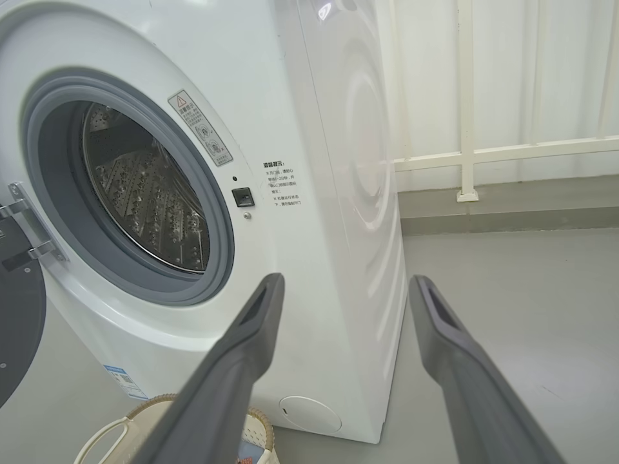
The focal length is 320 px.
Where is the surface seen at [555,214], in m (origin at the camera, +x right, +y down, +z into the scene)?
(0.743, -0.054, 0.877)

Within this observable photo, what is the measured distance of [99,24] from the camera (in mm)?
312

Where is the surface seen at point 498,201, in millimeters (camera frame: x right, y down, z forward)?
(635, -104, 999)

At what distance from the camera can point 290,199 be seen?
32.3 cm

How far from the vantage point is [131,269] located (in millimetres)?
554

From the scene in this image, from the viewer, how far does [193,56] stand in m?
0.286

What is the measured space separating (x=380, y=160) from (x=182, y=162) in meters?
0.317

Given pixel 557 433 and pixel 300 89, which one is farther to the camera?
pixel 557 433

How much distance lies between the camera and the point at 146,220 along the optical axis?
0.668m

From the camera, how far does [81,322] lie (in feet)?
2.007

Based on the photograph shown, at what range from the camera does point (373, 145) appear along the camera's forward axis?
0.486m

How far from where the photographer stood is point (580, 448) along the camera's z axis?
1.369 feet

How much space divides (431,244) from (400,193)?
282mm

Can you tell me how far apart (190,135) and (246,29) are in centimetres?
13.4

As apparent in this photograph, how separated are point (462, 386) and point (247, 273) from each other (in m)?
0.380

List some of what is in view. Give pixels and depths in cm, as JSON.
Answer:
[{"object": "washing machine", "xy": [369, 155], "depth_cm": 47.2}]

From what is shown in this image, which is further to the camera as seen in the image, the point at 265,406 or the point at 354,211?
the point at 265,406

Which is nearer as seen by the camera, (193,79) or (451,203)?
(193,79)
